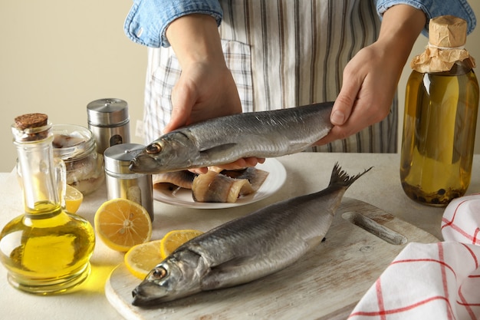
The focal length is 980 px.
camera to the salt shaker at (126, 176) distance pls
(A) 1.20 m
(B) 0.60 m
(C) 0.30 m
(A) 1.20 m
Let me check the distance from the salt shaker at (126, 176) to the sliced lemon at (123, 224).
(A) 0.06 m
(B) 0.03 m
(A) 0.06 m
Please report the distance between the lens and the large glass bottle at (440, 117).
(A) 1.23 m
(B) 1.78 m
(A) 1.23 m
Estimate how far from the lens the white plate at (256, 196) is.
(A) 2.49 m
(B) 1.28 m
(B) 1.28 m
